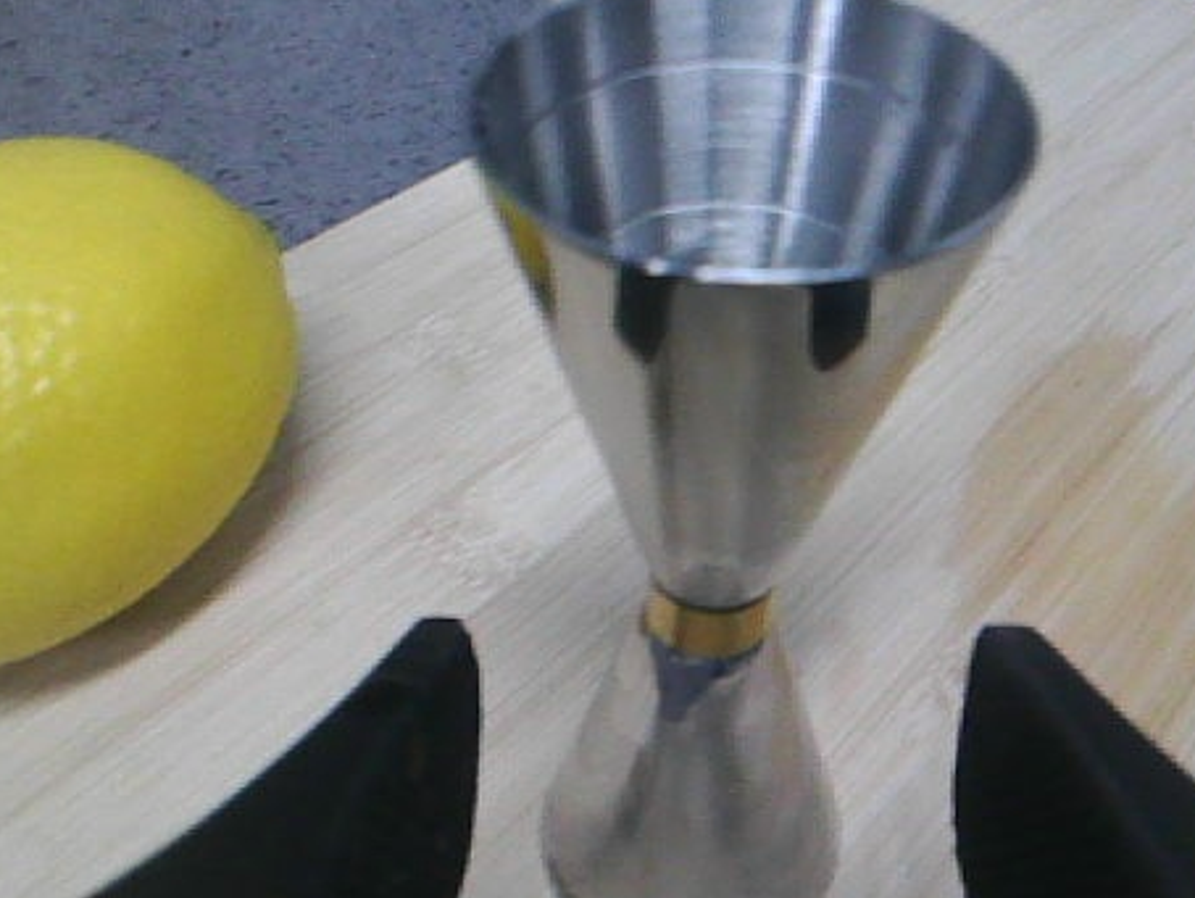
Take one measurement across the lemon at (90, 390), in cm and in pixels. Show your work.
Real size ~ 7.0 cm
Endpoints: (90, 140), (90, 625)
Size in the image = 625 - 140 = 485 px
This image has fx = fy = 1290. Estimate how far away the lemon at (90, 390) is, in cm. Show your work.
Distance = focal length * real size / size in the image = 1290 * 7.0 / 485 = 18.6 cm
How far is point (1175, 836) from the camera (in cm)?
8.0
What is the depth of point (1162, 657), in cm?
20.7
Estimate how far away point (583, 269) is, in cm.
9.5
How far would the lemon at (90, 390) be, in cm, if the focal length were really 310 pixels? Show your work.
Distance = focal length * real size / size in the image = 310 * 7.0 / 485 = 4.5 cm
